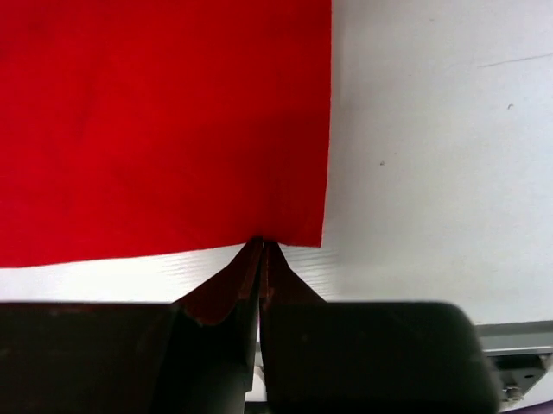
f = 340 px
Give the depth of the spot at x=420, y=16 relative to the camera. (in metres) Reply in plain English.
The spot at x=420, y=16 sits 0.087 m from the camera.
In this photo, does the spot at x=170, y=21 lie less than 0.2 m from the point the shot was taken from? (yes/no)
Yes.
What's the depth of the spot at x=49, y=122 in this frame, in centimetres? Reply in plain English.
The spot at x=49, y=122 is at a depth of 11.5 cm.
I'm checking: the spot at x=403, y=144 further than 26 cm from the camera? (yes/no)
No.
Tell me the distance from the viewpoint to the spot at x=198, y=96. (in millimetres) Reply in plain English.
From where the picture was taken, the spot at x=198, y=96 is about 106 mm away.
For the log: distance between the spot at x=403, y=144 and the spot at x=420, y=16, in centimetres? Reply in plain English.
As the crow flies, the spot at x=403, y=144 to the spot at x=420, y=16 is 3.9 cm.
